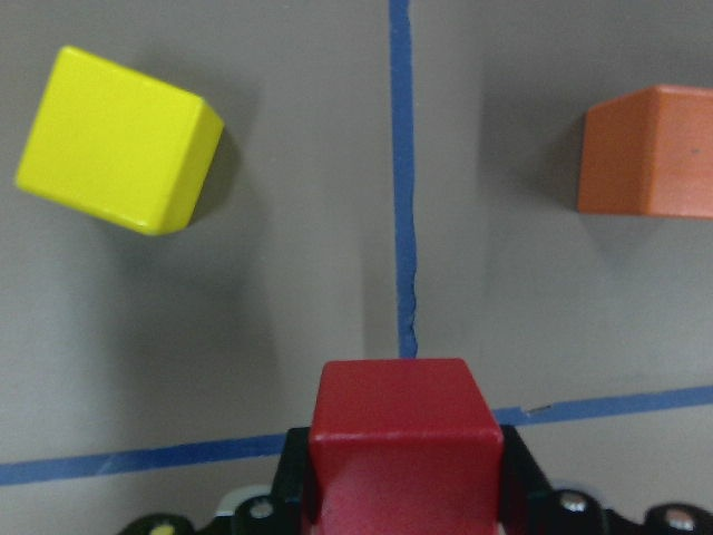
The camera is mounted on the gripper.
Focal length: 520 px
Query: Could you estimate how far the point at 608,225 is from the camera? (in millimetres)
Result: 212 mm
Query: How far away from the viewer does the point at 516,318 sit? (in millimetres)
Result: 215 mm
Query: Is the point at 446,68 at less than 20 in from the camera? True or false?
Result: true
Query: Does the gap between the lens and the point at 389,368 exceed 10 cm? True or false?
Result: true
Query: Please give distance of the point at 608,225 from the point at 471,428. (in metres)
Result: 0.123 m
